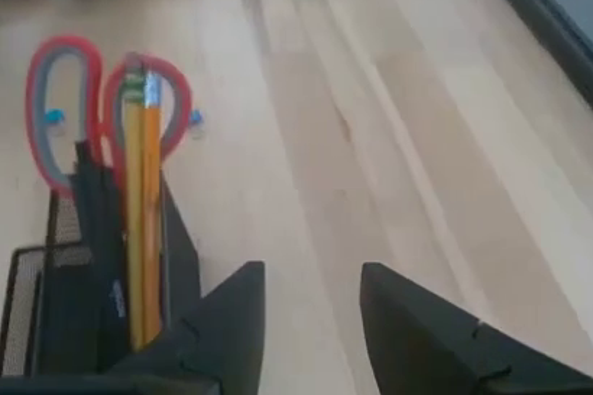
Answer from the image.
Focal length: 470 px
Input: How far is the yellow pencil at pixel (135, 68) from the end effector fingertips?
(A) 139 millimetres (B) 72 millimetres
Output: A
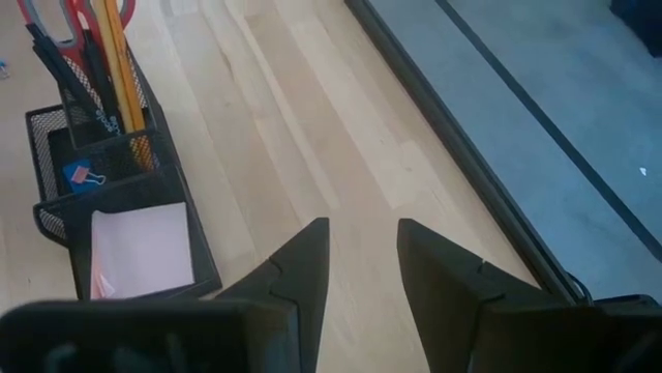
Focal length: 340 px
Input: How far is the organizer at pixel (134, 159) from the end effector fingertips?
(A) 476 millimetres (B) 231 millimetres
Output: B
